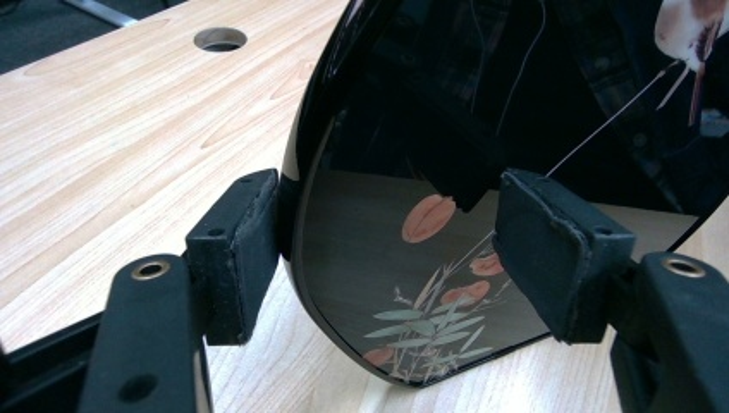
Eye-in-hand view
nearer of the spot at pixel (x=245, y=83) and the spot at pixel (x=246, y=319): The spot at pixel (x=246, y=319).
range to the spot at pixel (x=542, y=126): 9.8cm.
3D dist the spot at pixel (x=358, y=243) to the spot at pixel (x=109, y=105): 28.1cm.
